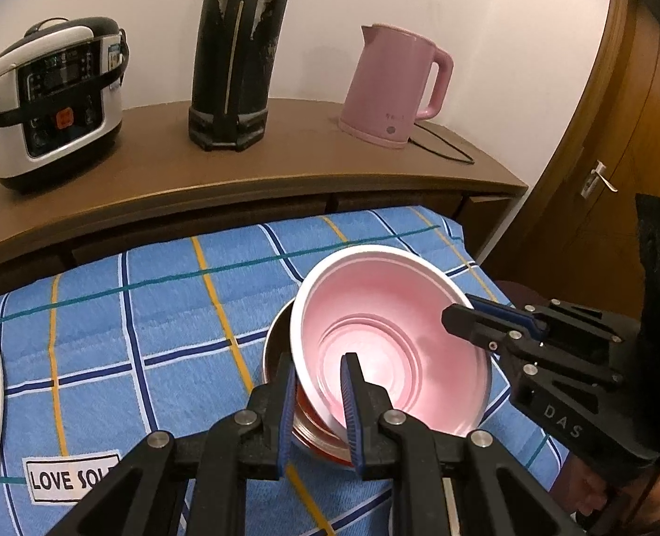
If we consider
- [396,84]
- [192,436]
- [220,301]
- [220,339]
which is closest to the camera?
[192,436]

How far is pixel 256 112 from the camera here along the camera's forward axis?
1.082ft

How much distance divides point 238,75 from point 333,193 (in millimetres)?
198

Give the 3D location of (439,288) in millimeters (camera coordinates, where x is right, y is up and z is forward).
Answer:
(66, -12, 165)

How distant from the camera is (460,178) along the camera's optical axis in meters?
0.491

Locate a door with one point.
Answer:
(603, 161)

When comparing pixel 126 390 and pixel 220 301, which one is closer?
pixel 126 390

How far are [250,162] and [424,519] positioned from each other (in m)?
0.352

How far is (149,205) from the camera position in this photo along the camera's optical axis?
0.242m

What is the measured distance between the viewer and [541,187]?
0.650 m

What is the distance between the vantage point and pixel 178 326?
0.199 metres

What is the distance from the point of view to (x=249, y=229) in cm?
30.2

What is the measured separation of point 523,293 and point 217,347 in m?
0.722

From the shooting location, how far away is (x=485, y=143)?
78.8 cm

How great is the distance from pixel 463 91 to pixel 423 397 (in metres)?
1.027

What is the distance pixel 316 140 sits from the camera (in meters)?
0.422

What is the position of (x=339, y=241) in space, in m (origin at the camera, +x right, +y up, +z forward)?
(0.011, 0.029, 0.322)

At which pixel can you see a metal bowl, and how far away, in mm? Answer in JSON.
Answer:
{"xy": [272, 339], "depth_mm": 156}

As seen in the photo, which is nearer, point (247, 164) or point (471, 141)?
point (247, 164)
